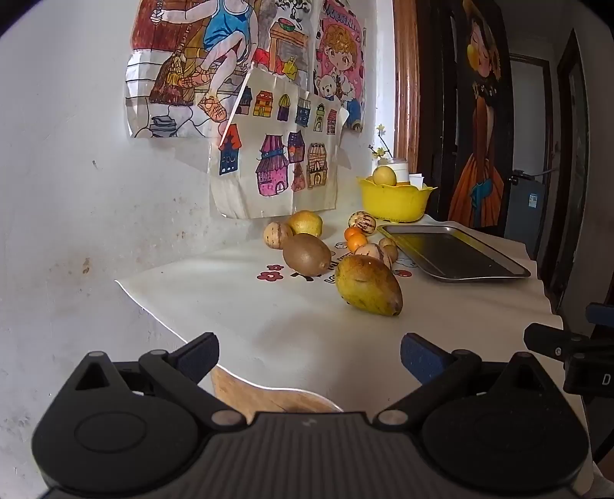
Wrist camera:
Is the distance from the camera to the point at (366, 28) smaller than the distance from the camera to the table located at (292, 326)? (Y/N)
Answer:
N
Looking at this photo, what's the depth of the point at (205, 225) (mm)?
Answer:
407
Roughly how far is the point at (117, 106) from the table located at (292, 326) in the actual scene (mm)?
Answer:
323
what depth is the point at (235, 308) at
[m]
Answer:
0.271
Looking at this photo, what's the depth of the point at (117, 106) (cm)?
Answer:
24.1
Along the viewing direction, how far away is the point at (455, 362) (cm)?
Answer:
8.3
